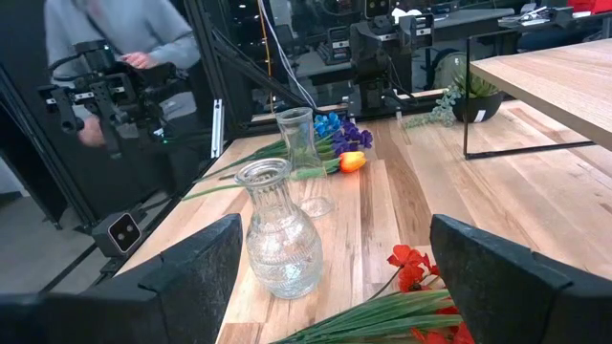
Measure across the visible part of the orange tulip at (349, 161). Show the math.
Actual size ≈ 4.4 cm
Endpoints: (339, 163), (365, 160)
Apparent size = √((365 − 339)² + (163 − 160)²) = 26 px
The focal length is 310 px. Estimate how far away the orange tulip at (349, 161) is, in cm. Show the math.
Depth = focal length × actual size / apparent size = 310 × 4.4 / 26 = 52.5 cm
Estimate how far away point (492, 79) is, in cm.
36.1
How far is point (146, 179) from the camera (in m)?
2.484
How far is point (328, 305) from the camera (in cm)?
29.8
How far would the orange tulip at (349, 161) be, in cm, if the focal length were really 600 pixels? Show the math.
Depth = focal length × actual size / apparent size = 600 × 4.4 / 26 = 101.5 cm
